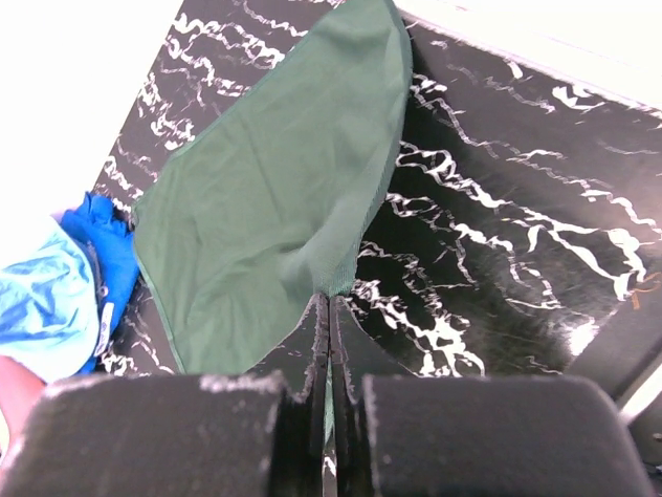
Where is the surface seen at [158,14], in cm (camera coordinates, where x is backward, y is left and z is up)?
(-62.7, 26.4, 35.8)

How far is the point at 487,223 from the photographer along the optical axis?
37.1 centimetres

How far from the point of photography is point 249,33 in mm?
554

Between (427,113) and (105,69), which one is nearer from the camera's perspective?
(427,113)

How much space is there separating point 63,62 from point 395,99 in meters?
0.483

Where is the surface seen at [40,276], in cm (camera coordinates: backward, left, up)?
(-61.1, 43.6, -4.2)

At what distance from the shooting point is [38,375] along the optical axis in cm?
66.0

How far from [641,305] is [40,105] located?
750 millimetres

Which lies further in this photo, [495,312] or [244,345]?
[244,345]

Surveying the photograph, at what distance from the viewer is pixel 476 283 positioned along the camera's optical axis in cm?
37.0

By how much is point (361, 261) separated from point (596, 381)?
0.751 feet

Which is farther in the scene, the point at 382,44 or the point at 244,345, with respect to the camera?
the point at 244,345

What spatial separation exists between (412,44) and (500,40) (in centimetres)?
8.9

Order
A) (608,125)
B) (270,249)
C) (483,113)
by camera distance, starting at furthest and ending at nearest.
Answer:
(270,249)
(483,113)
(608,125)

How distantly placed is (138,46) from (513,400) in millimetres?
749

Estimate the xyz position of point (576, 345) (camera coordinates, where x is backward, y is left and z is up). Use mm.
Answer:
(-325, -198, -78)

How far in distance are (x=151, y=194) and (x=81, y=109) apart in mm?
178

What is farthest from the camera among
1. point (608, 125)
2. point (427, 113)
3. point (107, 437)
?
point (427, 113)

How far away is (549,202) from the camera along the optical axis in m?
0.347

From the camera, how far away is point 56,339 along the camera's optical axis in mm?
625

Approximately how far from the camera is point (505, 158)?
14.54 inches

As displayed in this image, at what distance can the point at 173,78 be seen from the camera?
0.626m

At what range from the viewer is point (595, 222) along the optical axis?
32.8 centimetres
